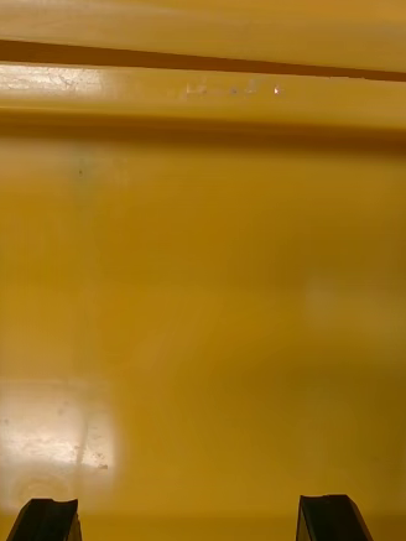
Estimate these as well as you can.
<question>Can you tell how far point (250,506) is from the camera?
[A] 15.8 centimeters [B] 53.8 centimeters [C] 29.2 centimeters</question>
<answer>[C] 29.2 centimeters</answer>
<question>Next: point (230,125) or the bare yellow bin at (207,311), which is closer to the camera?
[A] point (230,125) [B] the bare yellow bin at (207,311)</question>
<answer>[A] point (230,125)</answer>
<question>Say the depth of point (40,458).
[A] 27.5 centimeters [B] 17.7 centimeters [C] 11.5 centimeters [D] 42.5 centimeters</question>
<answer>[A] 27.5 centimeters</answer>
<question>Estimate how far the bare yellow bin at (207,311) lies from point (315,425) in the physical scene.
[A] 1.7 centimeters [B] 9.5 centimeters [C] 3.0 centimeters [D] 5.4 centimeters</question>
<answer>[B] 9.5 centimeters</answer>
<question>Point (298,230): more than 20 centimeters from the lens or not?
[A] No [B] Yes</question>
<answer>[B] Yes</answer>
